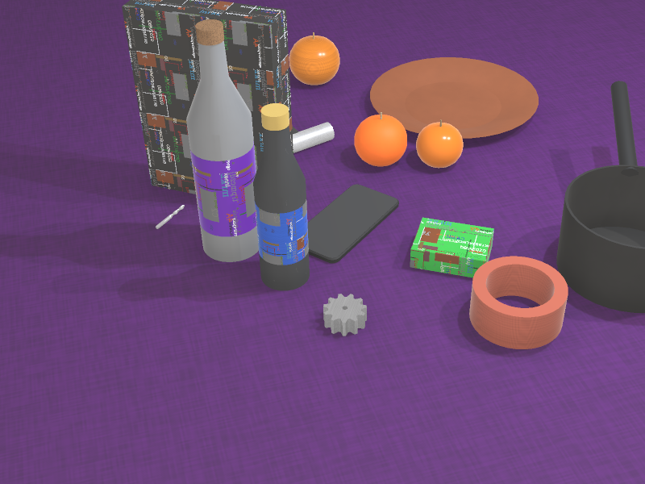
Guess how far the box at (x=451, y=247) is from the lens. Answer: Roughly 111 cm
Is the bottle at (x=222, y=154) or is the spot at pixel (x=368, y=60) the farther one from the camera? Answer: The spot at pixel (x=368, y=60)
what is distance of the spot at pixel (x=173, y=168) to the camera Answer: Roughly 125 cm
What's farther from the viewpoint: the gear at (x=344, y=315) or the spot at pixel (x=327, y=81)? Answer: The spot at pixel (x=327, y=81)
